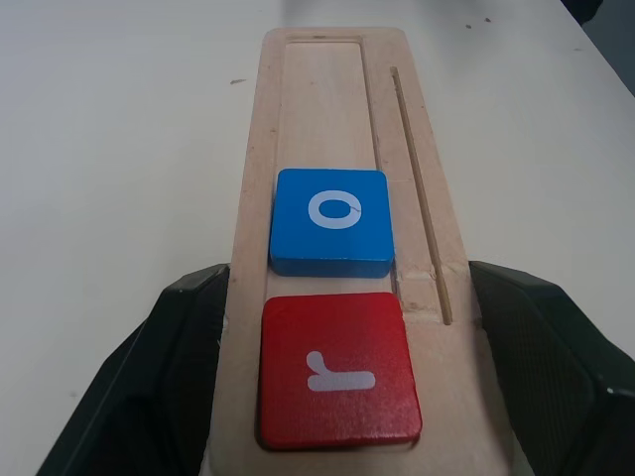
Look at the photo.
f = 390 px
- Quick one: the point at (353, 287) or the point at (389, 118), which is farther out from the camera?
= point at (389, 118)
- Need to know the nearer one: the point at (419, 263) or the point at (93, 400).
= point at (93, 400)
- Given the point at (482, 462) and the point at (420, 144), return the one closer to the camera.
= point at (482, 462)
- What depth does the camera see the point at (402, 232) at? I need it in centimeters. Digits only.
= 11
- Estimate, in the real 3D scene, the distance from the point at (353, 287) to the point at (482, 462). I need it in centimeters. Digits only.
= 5
